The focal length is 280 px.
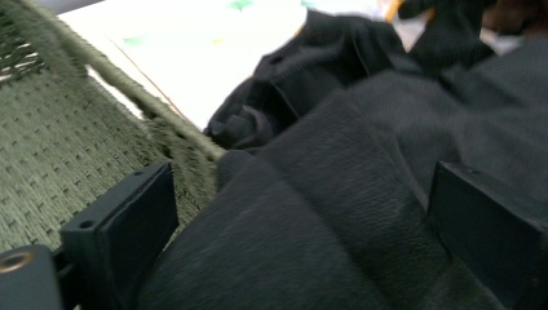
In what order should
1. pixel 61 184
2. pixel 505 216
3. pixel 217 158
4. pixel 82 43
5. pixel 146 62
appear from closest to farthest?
pixel 505 216 → pixel 217 158 → pixel 82 43 → pixel 61 184 → pixel 146 62

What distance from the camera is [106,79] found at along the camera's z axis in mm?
162

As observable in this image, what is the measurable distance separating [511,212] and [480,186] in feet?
0.039

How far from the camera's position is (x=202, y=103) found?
1.006 feet

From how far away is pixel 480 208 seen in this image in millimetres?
70

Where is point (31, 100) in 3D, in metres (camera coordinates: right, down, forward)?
(-0.244, -0.056, 0.280)

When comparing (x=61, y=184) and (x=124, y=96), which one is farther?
(x=61, y=184)

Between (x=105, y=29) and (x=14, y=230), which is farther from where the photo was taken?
(x=105, y=29)

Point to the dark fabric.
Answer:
(323, 194)

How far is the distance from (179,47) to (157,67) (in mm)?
48

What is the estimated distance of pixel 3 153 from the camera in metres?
0.246

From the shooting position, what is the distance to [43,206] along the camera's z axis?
224 millimetres

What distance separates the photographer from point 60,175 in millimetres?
240

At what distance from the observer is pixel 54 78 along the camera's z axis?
297 millimetres

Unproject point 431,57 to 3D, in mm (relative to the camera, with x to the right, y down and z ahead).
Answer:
(157, -98, 279)

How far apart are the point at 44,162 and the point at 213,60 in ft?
0.687

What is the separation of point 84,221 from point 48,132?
26.8 centimetres

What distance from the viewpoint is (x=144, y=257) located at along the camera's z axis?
0.073 m
